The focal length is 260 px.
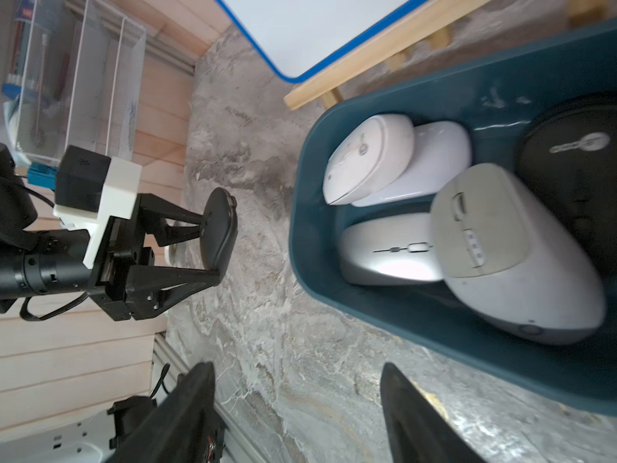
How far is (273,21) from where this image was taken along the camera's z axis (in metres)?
0.21

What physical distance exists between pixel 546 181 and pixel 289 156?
28.5 cm

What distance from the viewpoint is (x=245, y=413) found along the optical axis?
400 mm

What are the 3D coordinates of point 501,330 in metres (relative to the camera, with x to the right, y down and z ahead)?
(0.130, 0.062, 0.183)

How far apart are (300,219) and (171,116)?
64.5cm

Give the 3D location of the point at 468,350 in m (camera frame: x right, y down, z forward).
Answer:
(0.093, 0.065, 0.156)

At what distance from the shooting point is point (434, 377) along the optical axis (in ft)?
0.73

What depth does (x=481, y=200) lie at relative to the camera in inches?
6.39

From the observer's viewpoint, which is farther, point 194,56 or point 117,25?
point 194,56

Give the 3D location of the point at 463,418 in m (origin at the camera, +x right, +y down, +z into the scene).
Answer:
(0.118, 0.133, 0.206)

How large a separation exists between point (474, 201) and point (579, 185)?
0.182ft

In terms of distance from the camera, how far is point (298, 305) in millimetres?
340

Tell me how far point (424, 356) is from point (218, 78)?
0.63 m

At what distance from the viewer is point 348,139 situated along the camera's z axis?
0.24 metres

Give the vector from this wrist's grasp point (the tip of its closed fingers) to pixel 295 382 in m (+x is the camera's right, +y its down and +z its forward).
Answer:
(-0.014, 0.130, 0.236)

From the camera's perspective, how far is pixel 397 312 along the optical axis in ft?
0.67

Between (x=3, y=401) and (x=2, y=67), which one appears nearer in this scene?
(x=2, y=67)

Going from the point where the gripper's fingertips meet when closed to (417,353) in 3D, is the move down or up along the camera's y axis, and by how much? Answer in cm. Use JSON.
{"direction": "down", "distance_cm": 5.0}

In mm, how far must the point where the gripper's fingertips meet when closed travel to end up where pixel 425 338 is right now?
105

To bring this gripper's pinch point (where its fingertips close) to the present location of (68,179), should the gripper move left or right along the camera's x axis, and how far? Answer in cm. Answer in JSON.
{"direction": "left", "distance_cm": 15.5}

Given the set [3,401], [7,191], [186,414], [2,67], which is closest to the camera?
[186,414]

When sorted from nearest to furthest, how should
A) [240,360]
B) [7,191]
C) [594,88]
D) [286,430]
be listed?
[594,88] → [7,191] → [286,430] → [240,360]

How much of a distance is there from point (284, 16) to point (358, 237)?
0.604 feet

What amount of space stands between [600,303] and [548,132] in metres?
0.10

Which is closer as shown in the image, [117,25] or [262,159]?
[262,159]

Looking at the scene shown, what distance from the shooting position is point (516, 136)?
194 mm

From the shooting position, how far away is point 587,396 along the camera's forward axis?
0.398 feet
